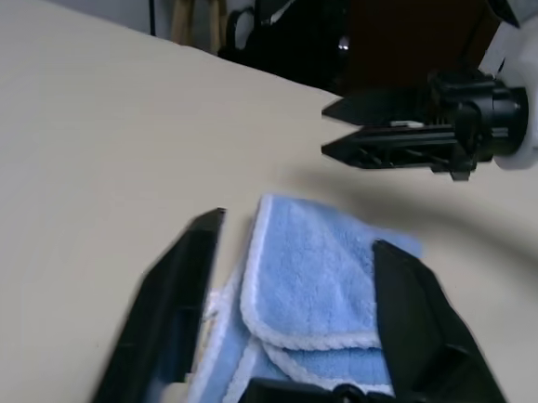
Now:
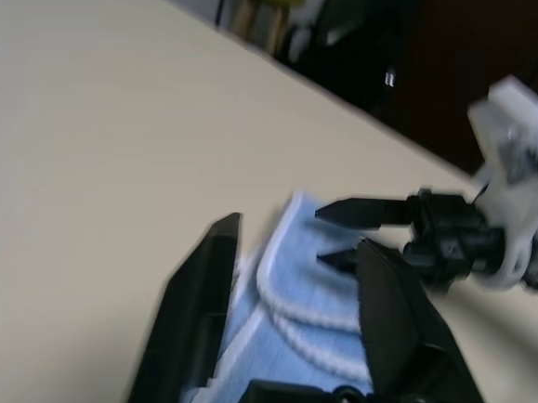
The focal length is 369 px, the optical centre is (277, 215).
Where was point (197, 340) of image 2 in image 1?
on the gripper
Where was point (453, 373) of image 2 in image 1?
on the gripper
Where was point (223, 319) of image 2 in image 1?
on the gripper
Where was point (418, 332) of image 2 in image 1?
on the gripper
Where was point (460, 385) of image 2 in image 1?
on the gripper
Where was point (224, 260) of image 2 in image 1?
on the gripper
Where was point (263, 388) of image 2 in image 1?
on the gripper
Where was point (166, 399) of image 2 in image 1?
on the gripper
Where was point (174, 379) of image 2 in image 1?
on the gripper
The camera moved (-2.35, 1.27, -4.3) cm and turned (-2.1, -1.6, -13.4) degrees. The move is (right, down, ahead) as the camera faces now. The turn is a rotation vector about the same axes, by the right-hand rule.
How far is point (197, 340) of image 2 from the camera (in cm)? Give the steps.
In image 1: it moves with the camera, so can't triangulate
Depth by eye ≈ 8.0 cm
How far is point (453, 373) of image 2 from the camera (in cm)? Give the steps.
In image 1: it moves with the camera, so can't triangulate
Depth by eye ≈ 7.6 cm
